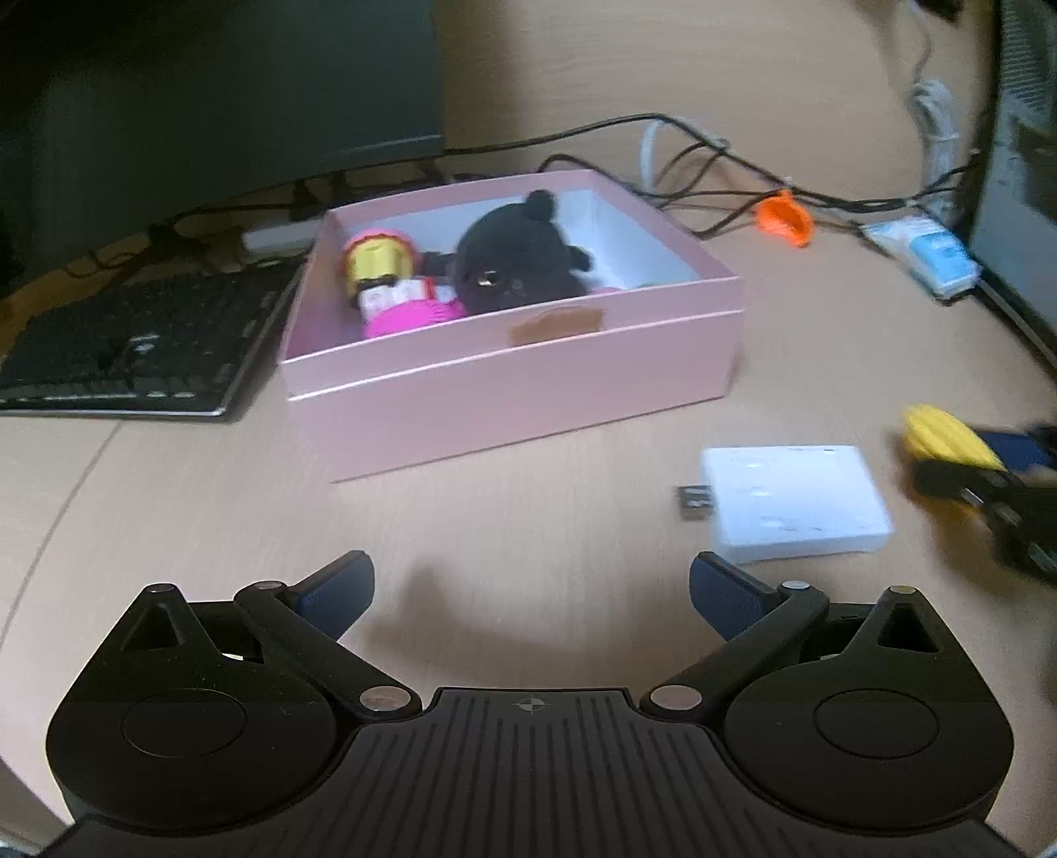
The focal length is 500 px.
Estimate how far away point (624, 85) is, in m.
0.369
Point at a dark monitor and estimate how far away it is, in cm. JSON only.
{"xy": [302, 72], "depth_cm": 25.9}
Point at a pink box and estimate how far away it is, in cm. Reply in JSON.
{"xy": [449, 389], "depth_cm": 19.3}
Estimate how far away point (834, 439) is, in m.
0.215
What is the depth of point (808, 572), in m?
0.167
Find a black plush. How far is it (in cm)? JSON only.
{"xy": [512, 260], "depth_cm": 24.0}
